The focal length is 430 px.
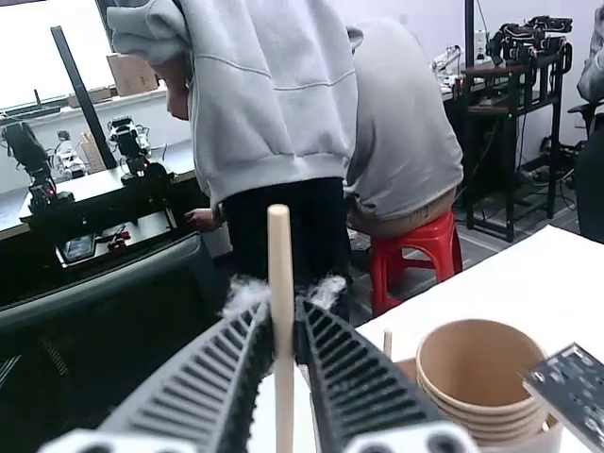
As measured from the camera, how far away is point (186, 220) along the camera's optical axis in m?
1.164

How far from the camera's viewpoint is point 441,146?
1.217 meters

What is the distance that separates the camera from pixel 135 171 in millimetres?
1085

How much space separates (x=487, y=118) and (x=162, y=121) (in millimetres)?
1452

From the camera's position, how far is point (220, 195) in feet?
2.526

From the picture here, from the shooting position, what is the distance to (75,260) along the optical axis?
1.098 metres

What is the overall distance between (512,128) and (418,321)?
155.1cm

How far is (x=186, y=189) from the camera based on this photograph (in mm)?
1248

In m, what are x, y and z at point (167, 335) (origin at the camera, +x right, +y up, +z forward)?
(-0.180, -0.145, 0.570)

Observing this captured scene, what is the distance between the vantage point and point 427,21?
2293mm

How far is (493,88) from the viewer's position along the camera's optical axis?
6.191 feet

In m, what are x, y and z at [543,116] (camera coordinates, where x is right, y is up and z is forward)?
(1.252, 0.571, 2.221)

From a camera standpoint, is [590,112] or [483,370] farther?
[590,112]

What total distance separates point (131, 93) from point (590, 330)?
1801 mm

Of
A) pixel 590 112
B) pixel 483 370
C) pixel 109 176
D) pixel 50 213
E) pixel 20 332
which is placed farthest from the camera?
pixel 590 112

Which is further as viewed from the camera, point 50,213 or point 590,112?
point 590,112

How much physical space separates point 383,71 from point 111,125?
693mm

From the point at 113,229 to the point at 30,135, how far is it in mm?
343

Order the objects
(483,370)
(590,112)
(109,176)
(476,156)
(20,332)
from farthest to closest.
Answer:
(476,156), (590,112), (109,176), (20,332), (483,370)

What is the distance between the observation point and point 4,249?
3.585ft

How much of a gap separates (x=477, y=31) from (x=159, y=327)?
7.026 ft

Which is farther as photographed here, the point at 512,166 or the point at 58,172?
the point at 512,166

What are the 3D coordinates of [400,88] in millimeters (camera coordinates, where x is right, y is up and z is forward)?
(252, 353, 1092)
